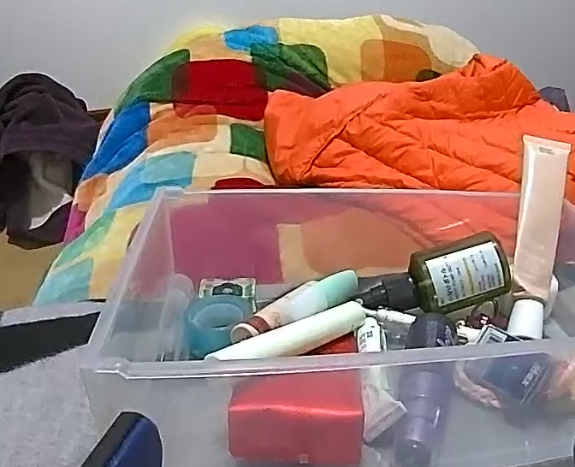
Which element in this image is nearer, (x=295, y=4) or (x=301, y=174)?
(x=301, y=174)

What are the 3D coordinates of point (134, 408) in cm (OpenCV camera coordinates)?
(-5.2, 5.6, 16.1)

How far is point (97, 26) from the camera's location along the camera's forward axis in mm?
1606

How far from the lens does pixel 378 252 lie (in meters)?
0.319

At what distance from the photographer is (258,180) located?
696 millimetres

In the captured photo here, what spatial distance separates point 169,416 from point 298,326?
0.330 ft

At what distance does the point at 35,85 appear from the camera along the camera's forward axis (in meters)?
0.966

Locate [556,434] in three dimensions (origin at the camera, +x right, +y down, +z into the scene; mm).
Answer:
(113, 86, 192)

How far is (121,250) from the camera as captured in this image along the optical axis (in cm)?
51.1

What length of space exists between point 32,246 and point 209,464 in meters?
0.819

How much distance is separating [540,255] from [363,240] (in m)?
0.109

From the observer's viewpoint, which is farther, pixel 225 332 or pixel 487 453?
pixel 225 332

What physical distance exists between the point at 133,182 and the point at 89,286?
250 mm

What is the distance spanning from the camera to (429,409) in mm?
175

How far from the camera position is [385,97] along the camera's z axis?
0.670 metres

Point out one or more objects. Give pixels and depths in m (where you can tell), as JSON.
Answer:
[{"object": "purple bottle", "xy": [427, 404], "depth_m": 0.173}, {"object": "clear plastic bin", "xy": [541, 455]}, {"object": "patchwork quilt", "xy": [216, 87], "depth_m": 0.846}, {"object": "orange quilted jacket", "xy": [438, 130], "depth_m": 0.638}, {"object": "red block", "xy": [294, 422], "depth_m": 0.172}]

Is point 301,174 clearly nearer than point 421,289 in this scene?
No

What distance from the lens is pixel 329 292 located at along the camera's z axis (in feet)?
0.950
